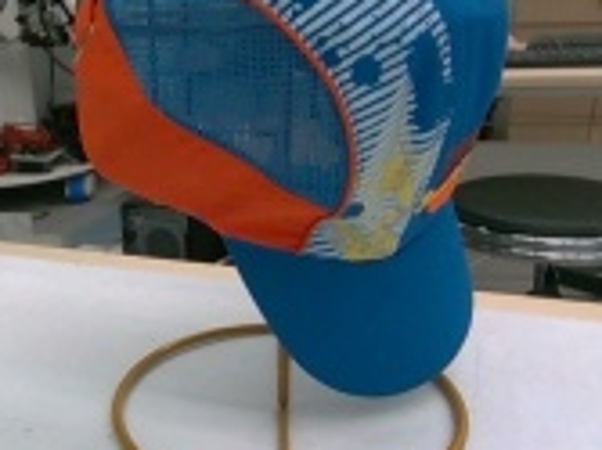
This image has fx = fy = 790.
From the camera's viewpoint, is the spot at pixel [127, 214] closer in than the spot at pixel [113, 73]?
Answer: No.
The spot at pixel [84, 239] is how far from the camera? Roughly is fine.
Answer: I'd estimate 2563 mm.
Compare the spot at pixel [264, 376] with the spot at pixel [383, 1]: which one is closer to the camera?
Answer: The spot at pixel [383, 1] is closer to the camera.
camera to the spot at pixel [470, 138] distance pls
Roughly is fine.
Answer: That's 308 mm.
